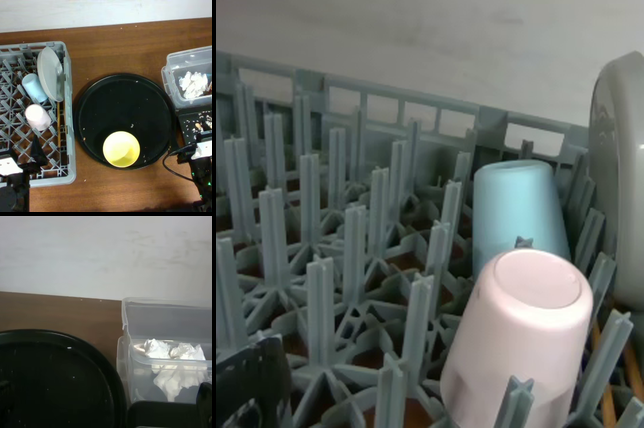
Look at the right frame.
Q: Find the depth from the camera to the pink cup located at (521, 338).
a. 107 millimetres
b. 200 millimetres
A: b. 200 millimetres
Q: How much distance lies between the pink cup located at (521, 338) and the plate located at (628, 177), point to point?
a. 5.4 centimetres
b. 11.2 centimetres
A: b. 11.2 centimetres
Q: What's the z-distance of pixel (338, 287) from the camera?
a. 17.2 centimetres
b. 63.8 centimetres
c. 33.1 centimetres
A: c. 33.1 centimetres
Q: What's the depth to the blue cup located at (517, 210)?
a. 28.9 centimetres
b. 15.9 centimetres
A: a. 28.9 centimetres
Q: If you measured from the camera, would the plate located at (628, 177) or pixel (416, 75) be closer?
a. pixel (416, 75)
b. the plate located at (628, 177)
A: b. the plate located at (628, 177)
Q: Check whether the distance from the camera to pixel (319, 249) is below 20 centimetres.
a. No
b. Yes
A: a. No
